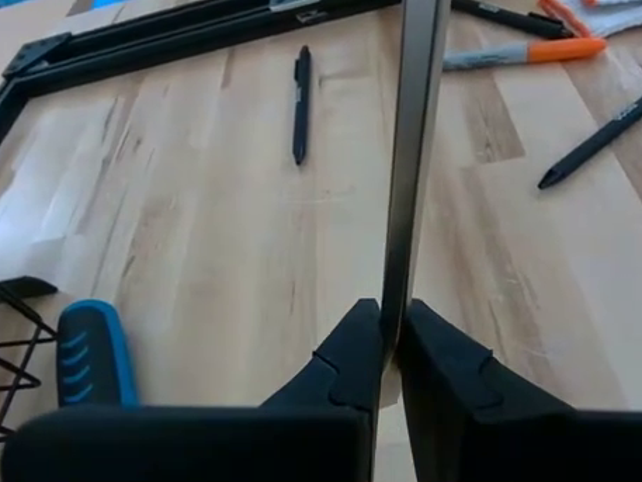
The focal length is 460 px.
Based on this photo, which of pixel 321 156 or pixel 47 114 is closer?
pixel 321 156

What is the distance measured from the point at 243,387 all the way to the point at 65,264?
17.4 centimetres

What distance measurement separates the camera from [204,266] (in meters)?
0.284

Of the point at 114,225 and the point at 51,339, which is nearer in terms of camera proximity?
the point at 51,339

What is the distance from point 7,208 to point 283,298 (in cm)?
27.1

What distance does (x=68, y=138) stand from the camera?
0.421 m

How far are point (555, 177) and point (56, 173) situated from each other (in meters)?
0.382

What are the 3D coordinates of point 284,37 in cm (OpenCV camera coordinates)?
(-3.3, -19.0, 42.6)

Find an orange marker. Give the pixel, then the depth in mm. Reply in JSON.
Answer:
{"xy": [524, 52], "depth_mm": 311}

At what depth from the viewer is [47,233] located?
346 mm

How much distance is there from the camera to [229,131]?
362mm

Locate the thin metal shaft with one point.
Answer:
(412, 155)

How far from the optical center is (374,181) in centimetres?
28.8

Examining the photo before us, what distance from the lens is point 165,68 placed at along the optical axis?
1.482 ft

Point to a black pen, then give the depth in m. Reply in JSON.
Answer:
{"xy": [623, 120], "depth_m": 0.254}

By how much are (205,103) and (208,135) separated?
0.046m

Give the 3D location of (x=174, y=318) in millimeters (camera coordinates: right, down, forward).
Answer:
(-84, 45, 267)

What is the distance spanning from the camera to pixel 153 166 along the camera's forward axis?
1.186ft

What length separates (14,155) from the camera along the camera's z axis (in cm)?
42.8

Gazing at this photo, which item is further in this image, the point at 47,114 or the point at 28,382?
the point at 47,114
